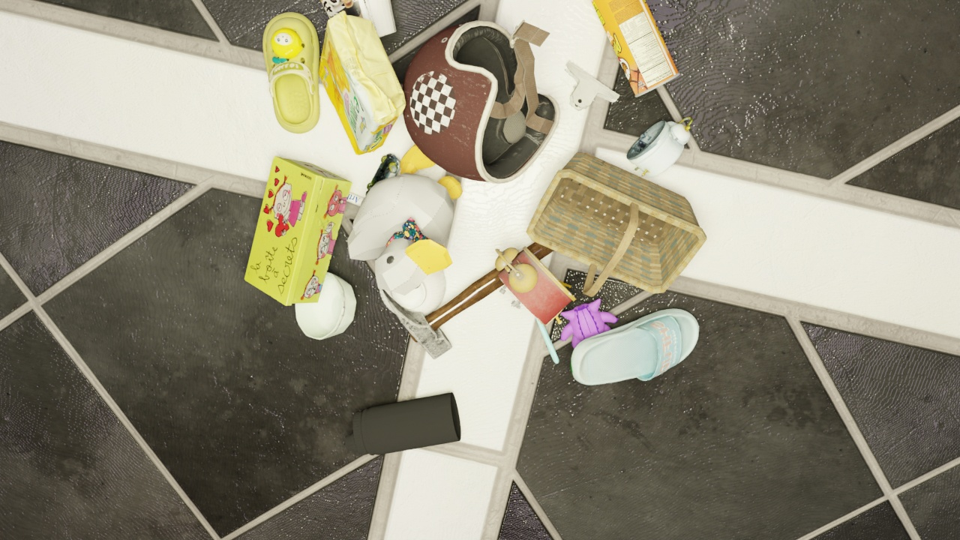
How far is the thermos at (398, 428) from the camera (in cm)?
122.2
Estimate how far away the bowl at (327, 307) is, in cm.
118.3
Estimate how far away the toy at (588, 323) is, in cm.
118.5
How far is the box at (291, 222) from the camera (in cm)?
113.4
